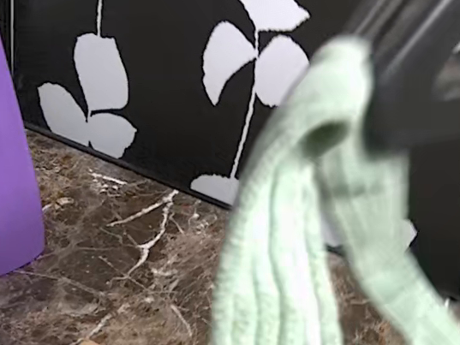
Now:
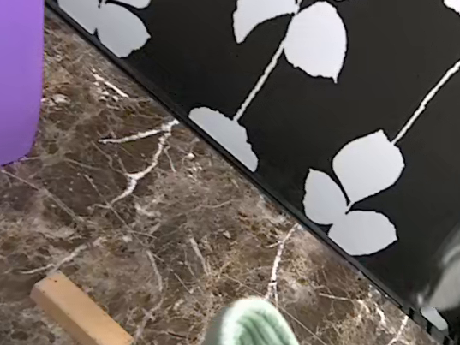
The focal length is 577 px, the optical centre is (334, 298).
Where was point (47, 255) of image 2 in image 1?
[76, 331]
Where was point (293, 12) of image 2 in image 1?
[254, 57]
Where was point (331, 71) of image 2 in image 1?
hidden
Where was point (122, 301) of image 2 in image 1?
out of view
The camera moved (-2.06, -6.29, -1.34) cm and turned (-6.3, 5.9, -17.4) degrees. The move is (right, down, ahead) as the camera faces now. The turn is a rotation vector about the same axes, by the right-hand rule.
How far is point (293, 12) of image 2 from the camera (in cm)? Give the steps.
Same point in image 1: (254, 57)
Lens distortion: small, but non-square pixels can throw off triangulation
Depth ≈ 66.1 cm
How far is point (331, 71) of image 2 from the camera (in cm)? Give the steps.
Same point in image 1: hidden, so can't triangulate
Depth ≈ 68.2 cm
